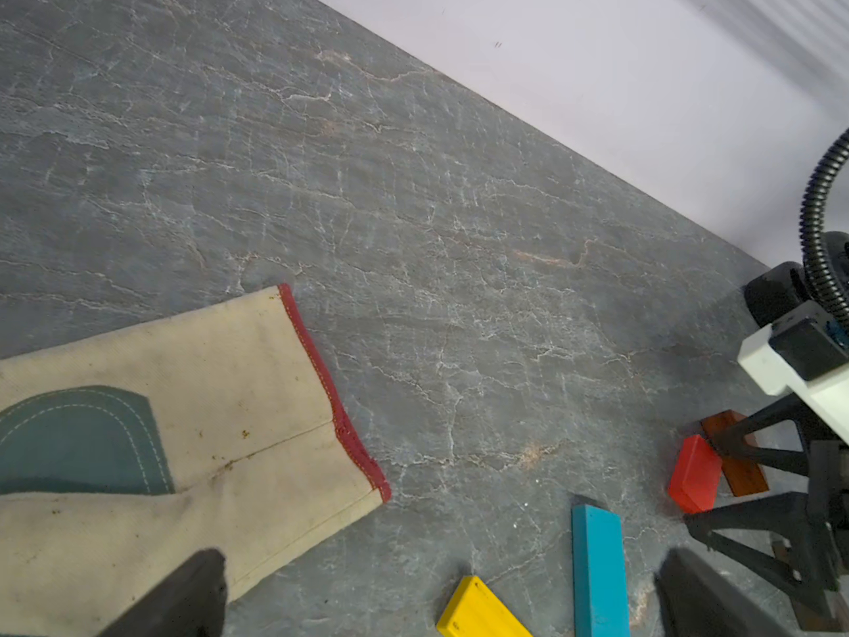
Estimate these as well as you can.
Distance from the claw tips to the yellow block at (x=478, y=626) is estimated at 16.3 cm.
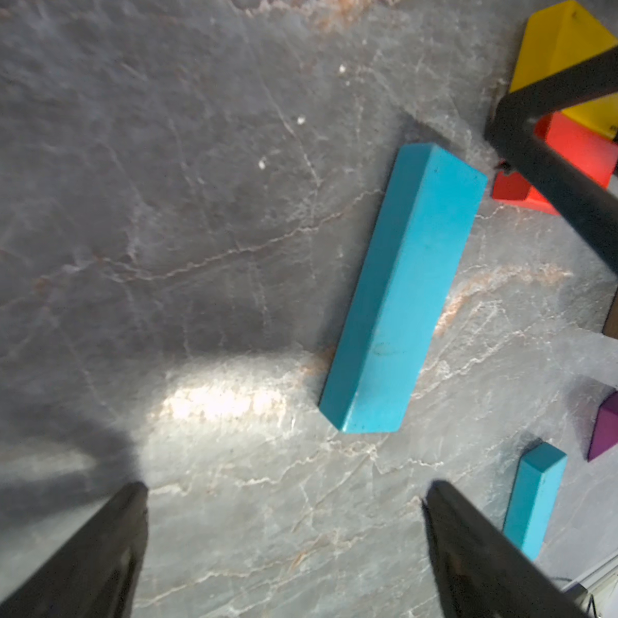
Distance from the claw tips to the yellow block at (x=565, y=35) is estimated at 16.4 cm.
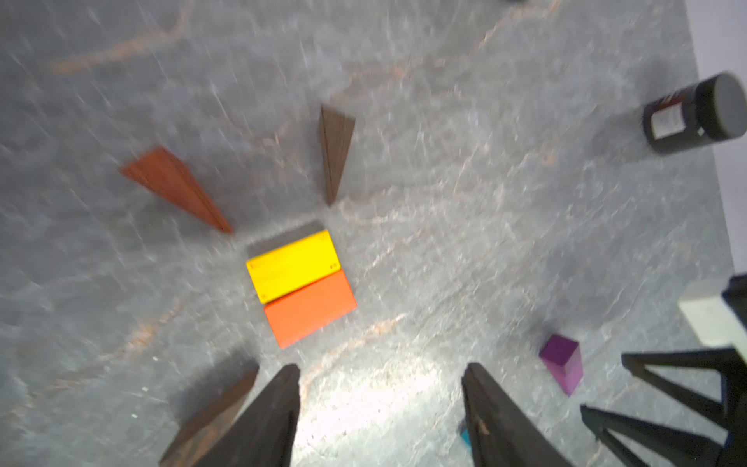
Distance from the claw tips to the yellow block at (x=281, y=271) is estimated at 11.4 cm.
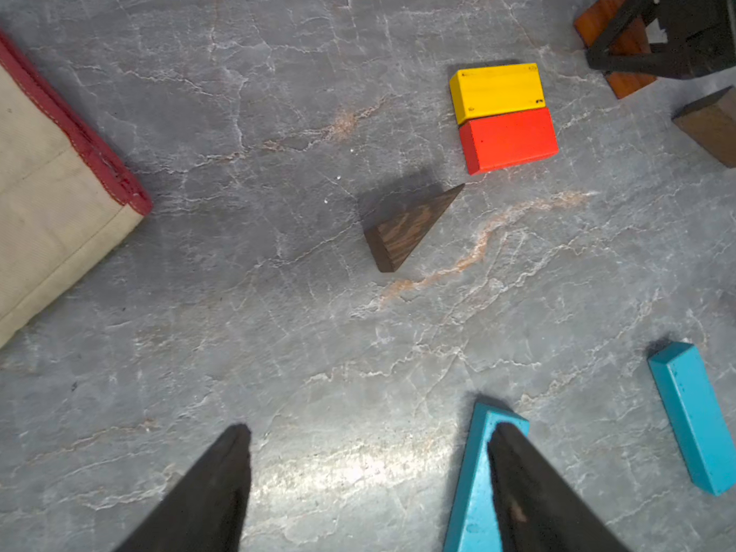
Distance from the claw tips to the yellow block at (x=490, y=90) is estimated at 21.0 cm.
